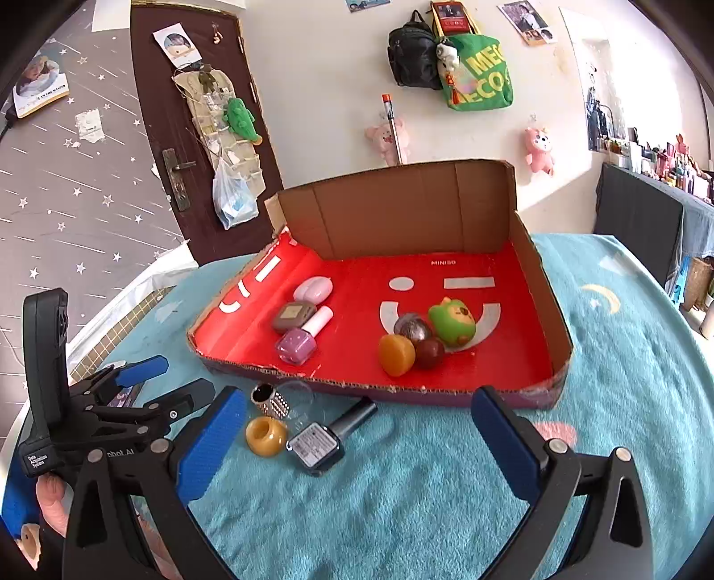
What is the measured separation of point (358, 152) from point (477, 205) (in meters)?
1.173

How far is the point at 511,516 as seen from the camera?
118 mm

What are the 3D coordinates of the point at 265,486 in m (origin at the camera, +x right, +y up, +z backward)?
(-0.074, -0.140, -0.176)

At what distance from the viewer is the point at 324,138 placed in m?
1.250

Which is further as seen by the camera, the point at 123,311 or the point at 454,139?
the point at 454,139

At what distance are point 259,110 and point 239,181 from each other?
0.637m

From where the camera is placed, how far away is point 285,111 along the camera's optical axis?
118.2 centimetres

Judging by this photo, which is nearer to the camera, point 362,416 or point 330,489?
point 330,489

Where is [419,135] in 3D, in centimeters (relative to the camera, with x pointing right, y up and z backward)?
(30.4, 86.0, -112.8)

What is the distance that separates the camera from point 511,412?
81 millimetres

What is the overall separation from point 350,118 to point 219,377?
136.9 centimetres

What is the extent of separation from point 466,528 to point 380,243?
38.0cm

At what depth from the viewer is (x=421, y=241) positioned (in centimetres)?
38.9

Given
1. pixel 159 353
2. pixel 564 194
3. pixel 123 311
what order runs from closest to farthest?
pixel 159 353 → pixel 123 311 → pixel 564 194

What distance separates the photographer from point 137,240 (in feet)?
2.019

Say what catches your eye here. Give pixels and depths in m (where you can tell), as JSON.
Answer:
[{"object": "green tote bag", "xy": [479, 74]}, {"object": "brown door", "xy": [179, 134], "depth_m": 0.734}, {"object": "organizer", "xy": [214, 121], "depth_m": 0.871}]

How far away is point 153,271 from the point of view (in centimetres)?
68.0

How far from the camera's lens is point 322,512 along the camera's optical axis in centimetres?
15.4
